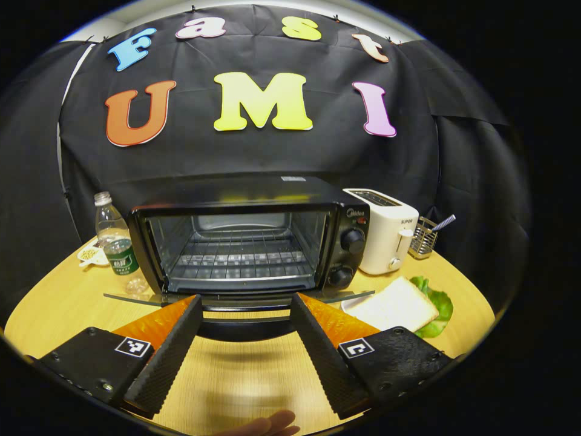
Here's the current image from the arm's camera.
how far away is the point at 232,201 from the camera in this shot
Spell it out. Answer: Two hundred thirteen millimetres
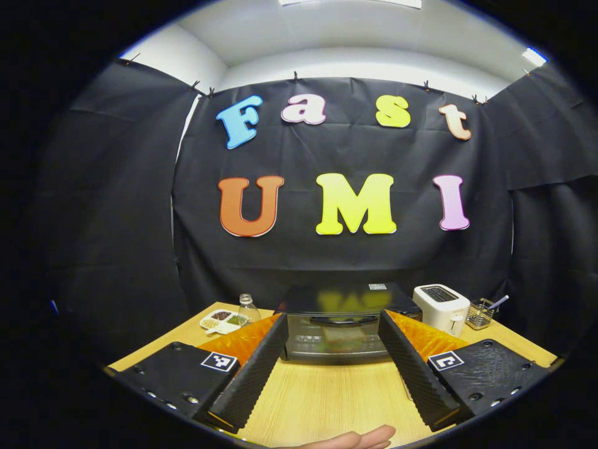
how far away is the electric oven near 338,324 from the camera in this shot
Spell it out. Answer: Three hundred forty-seven millimetres
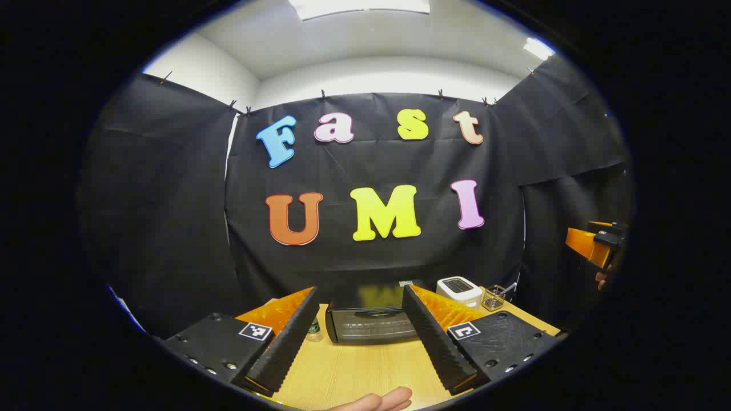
how far away is the black electric oven near 371,323 from the camera in this shot
Spell it out. Answer: Four hundred fifteen millimetres
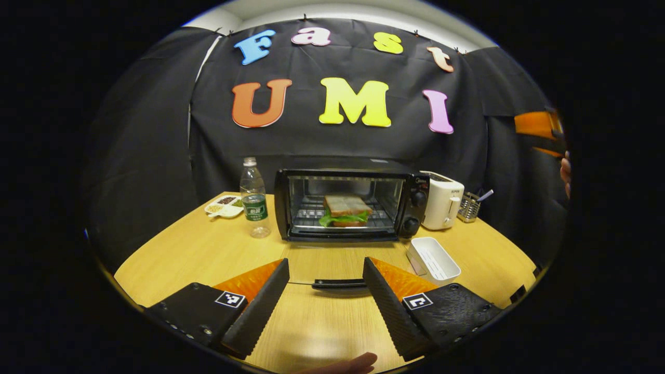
how far away is the table near 197,254 from the camera in this shot
Spell it out. Answer: Two hundred sixty-five millimetres
